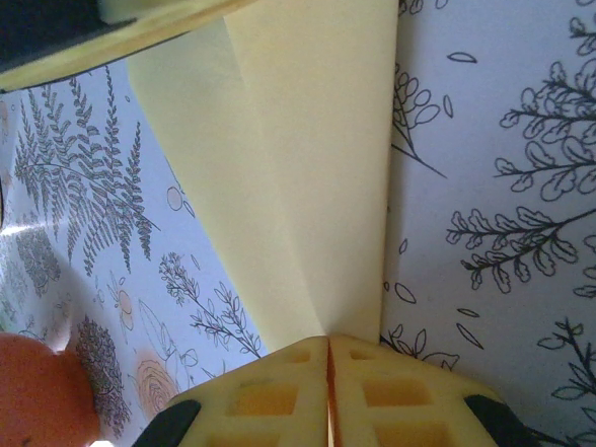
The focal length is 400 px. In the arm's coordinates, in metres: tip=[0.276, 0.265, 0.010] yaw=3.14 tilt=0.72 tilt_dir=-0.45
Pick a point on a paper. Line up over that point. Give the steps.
Paper: pixel (305, 163)
Spot straight below the gripper: (335, 352)
Offset right in the image: about -0.003 m
Offset up in the image: about 0.045 m
Image right, in the arm's axes = (cos(yaw), sin(yaw)) = (cos(3.14), sin(3.14)) = (-1.000, 0.002)
Image up, in the arm's axes = (-sin(yaw), cos(yaw)) = (-0.002, -1.000)
Move = offset right * image right + offset up * image up = -0.003 * (-1.000, 0.002) + 0.045 * (-0.002, -1.000) = (0.003, -0.045) m
Target = tip + move = (0.276, 0.265) + (0.003, -0.045) = (0.279, 0.220) m
Distance to move = sqrt(0.003^2 + (-0.045)^2) = 0.045 m
Lined up before the move (within 0.02 m)? 0.045 >= 0.02, so no
